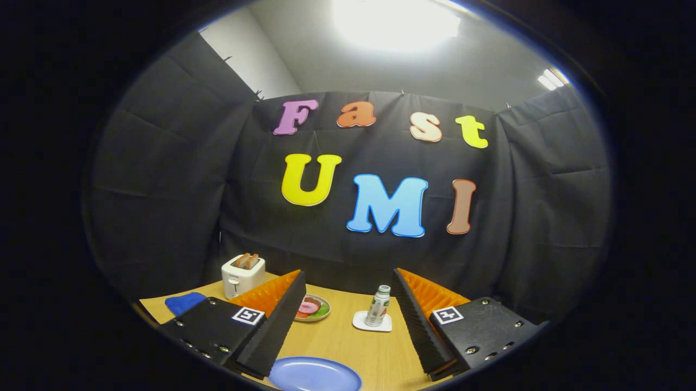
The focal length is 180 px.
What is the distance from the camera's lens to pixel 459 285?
0.716m

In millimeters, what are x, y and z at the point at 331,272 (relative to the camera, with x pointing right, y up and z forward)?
(-107, -412, 846)

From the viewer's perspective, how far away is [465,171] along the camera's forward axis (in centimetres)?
80.9

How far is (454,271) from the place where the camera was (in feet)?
2.424

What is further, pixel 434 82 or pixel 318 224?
pixel 434 82

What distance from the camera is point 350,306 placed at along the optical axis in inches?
25.85

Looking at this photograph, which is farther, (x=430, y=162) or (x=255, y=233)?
(x=255, y=233)

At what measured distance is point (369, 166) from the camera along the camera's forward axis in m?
0.912

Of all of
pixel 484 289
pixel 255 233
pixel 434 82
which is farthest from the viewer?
pixel 434 82

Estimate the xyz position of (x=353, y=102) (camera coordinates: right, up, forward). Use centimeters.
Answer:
(0.6, 76.5, 101.3)

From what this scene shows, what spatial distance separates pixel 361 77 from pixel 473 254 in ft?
8.704

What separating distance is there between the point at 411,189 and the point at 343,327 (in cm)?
76.1

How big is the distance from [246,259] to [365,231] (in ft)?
1.839

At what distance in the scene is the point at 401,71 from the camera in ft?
5.340

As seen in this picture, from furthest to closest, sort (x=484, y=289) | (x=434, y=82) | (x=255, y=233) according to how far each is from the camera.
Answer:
(x=434, y=82)
(x=255, y=233)
(x=484, y=289)

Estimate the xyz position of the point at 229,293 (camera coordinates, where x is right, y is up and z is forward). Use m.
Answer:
(-0.446, -0.379, 0.445)

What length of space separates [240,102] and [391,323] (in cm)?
194.8

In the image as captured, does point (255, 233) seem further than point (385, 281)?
Yes

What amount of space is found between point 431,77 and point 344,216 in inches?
90.02

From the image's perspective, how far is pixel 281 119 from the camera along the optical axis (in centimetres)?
110.7

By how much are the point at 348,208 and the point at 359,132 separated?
508 mm

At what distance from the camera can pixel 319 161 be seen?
975mm

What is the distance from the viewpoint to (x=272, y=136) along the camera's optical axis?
1.094 meters
